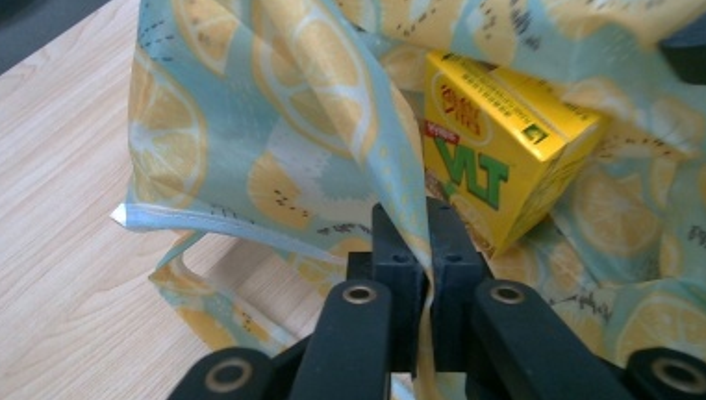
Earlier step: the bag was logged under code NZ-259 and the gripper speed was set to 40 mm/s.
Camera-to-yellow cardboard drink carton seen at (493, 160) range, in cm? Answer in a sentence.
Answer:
The range from the camera to the yellow cardboard drink carton seen at (493, 160) is 16 centimetres.
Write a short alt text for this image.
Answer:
A black gripper at the edge of a lemon-patterned bag with a yellow box inside.
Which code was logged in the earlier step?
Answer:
The code logged was NZ-259.
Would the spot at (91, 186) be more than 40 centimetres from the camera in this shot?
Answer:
No
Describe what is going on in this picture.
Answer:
A black gripper is at the edge of a light blue bag printed with lemon slices. A yellow box with green and red lettering sits in the bag's opening. Everything is on a pale surface with a wood grain.
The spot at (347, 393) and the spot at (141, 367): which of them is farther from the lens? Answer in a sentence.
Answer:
Depth comparison of the spot at (347, 393) and the spot at (141, 367): the farther is the spot at (141, 367).
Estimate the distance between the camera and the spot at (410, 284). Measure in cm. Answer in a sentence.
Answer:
The spot at (410, 284) lies at roughly 8 centimetres from the camera.
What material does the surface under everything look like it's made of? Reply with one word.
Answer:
Wood
